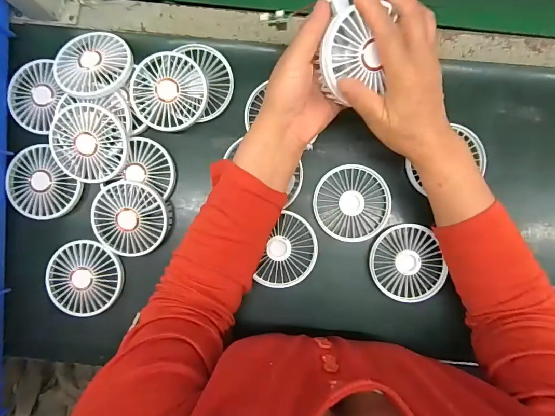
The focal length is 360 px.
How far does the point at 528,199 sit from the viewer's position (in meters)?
0.428

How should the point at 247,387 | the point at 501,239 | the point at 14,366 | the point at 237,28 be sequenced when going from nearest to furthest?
1. the point at 247,387
2. the point at 501,239
3. the point at 237,28
4. the point at 14,366

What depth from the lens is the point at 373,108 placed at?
32.7 centimetres

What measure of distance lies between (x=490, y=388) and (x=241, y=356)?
19.6 centimetres

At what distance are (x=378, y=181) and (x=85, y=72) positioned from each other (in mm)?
361

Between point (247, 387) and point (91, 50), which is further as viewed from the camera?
point (91, 50)

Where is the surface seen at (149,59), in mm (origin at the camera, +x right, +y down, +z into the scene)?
(-147, -170, 418)

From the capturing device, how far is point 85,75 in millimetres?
417

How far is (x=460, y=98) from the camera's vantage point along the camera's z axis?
0.430 metres

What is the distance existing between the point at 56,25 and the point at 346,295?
19.34 inches

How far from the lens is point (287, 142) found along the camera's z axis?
34.3 cm

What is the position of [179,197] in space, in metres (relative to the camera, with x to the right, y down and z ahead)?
(-0.121, -0.013, 0.450)

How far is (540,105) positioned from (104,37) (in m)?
0.516

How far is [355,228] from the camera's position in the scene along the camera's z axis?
0.432m

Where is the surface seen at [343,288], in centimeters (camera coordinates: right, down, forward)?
(8.3, 10.2, 46.0)

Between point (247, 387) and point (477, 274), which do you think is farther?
point (477, 274)

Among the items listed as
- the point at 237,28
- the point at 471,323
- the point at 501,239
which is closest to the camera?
the point at 501,239

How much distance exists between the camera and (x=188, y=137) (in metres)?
0.440

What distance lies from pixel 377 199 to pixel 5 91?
1.522ft

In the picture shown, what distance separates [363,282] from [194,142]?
27.1 centimetres

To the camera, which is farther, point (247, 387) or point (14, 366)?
point (14, 366)

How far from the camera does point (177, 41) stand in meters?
0.443

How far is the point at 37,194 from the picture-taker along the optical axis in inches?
17.10
